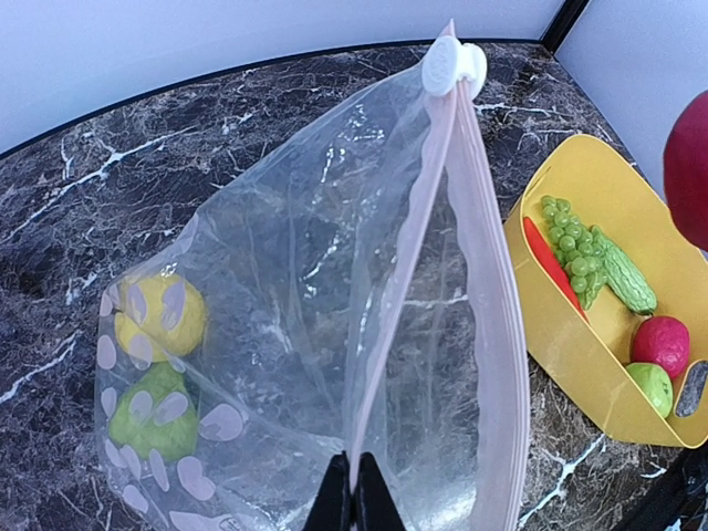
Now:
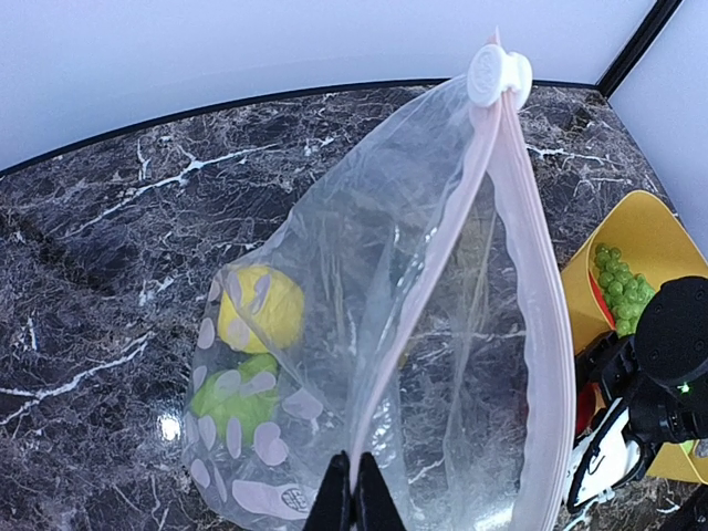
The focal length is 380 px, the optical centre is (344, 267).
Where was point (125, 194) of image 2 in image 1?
[50, 195]
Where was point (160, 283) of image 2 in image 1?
[85, 280]
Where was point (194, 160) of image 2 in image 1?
[114, 153]
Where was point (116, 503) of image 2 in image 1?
[63, 509]
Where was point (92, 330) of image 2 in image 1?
[25, 334]
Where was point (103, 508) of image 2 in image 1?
[52, 515]
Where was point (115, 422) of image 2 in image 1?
[53, 425]
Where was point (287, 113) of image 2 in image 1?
[205, 94]
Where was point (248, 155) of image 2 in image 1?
[166, 141]
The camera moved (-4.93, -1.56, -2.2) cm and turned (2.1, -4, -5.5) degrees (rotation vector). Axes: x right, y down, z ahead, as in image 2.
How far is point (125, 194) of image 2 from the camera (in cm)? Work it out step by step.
In image 1: (50, 195)
Lens distortion: too large to triangulate
Depth ≈ 39.2 cm
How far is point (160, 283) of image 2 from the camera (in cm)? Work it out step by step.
In image 1: (85, 280)
Lens distortion: too large to triangulate
Depth ≈ 35.6 cm
